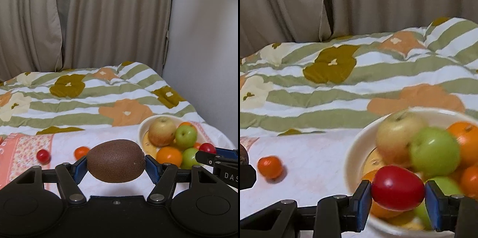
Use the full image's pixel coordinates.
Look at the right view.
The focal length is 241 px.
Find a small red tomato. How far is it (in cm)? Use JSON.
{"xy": [398, 187], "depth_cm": 13.2}
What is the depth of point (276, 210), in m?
0.083
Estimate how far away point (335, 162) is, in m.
0.332
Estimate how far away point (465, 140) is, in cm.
27.3
